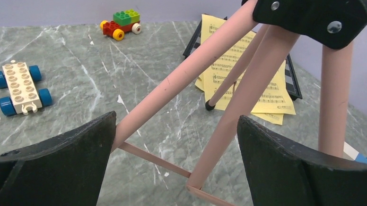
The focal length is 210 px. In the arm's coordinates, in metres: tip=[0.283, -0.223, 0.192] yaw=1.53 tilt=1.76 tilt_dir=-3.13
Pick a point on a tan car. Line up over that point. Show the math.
Tan car: pixel (21, 88)
Where the gripper would land: (176, 118)
Gap right in the image ≈ -0.217 m
Gap up in the image ≈ 0.136 m
Image right, in the arm's axes = (cos(yaw), sin(yaw)) = (cos(1.53), sin(1.53)) = (0.041, 0.999)
Image up, in the arm's axes = (-sin(yaw), cos(yaw)) = (-0.999, 0.041)
Move = gap right × image right + gap up × image up = -0.217 × (0.041, 0.999) + 0.136 × (-0.999, 0.041) = (-0.145, -0.211) m
New position = tip + move = (0.283, -0.223) + (-0.145, -0.211) = (0.138, -0.434) m
Distance to move = √((-0.145)² + (-0.211)²) = 0.256 m
Lined up to begin with (within 0.02 m)? 0.256 ≥ 0.02, so no
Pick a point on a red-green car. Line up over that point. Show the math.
Red-green car: pixel (122, 23)
Where the gripper would land: (176, 118)
Gap right in the image ≈ -0.132 m
Gap up in the image ≈ 0.403 m
Image right, in the arm's axes = (cos(yaw), sin(yaw)) = (cos(1.53), sin(1.53)) = (0.041, 0.999)
Image up, in the arm's axes = (-sin(yaw), cos(yaw)) = (-0.999, 0.041)
Move = gap right × image right + gap up × image up = -0.132 × (0.041, 0.999) + 0.403 × (-0.999, 0.041) = (-0.408, -0.115) m
New position = tip + move = (0.283, -0.223) + (-0.408, -0.115) = (-0.125, -0.338) m
Distance to move = √((-0.408)² + (-0.115)²) = 0.424 m
Lined up to begin with (within 0.02 m)? 0.424 ≥ 0.02, so no
